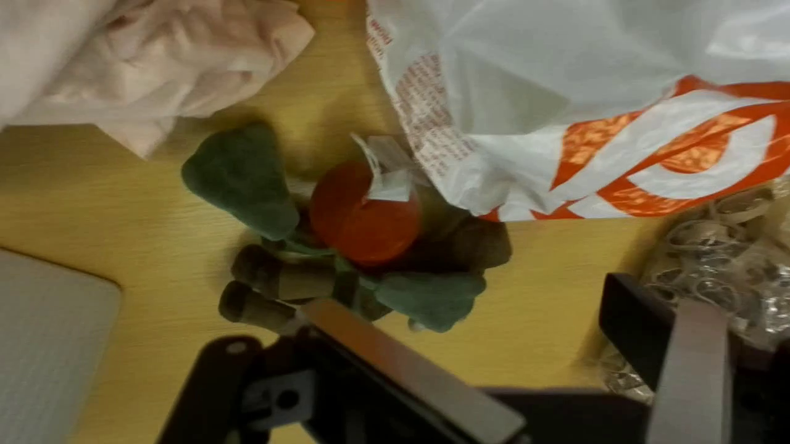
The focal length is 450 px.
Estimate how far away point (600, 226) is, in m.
0.398
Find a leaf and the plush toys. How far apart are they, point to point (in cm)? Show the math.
Leaf: at (244, 179), depth ≈ 28.0 cm
Plush toys: at (365, 234), depth ≈ 28.5 cm
Gap across the image ≈ 8.2 cm
Depth gap = 28.5 − 28.0 = 0.5 cm
Distance = √(gap across the image² + depth gap²) = √(8.2² + 0.5²) = 8.2 cm
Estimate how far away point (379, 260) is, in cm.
29.9
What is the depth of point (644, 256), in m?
0.428
